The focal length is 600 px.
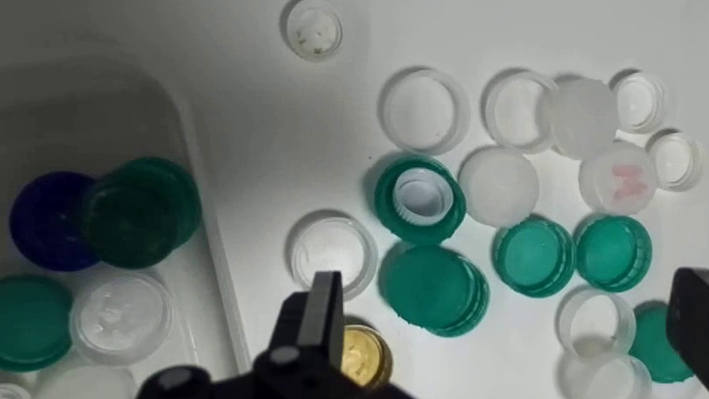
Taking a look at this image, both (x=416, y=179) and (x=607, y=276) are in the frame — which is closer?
(x=416, y=179)

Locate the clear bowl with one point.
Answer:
(213,246)

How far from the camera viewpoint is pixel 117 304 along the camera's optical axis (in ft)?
0.837

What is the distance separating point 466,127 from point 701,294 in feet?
0.516

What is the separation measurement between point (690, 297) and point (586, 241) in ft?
0.524

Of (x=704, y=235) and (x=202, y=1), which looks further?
(x=704, y=235)

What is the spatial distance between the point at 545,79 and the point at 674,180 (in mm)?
95

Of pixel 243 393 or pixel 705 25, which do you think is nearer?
pixel 243 393

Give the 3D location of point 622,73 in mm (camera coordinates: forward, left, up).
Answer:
(307, -140, 65)

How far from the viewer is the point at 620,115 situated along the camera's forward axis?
30.6 centimetres

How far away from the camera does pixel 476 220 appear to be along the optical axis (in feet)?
0.965

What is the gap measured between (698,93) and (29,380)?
353 mm

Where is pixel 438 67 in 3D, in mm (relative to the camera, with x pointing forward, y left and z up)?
(287, -40, 63)

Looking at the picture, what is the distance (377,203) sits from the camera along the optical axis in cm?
27.5

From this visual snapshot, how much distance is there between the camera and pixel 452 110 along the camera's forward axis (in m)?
0.289

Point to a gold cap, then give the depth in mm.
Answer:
(363, 355), 282 mm

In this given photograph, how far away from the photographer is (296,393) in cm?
10.2

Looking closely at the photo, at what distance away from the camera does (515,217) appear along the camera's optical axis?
0.953 feet

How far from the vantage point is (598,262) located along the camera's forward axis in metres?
0.307
